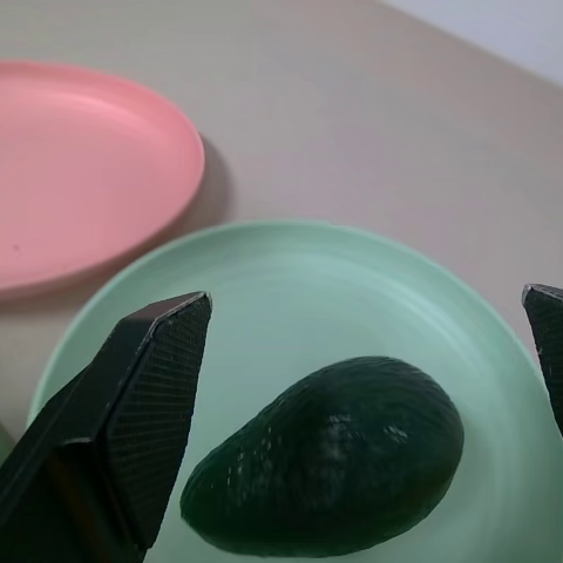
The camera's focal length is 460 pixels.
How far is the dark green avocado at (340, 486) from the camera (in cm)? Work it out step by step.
Actual span ≈ 5.1 cm
Edge pixels: (271, 403), (385, 541)
Span in the image = sqrt((385 - 271)^2 + (541 - 403)^2) = 179 px
Depth = focal length * actual span / span in the image = 460 * 5.1 / 179 = 13.1 cm
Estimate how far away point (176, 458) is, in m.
0.080
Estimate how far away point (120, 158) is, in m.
0.280
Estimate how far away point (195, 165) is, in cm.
26.6
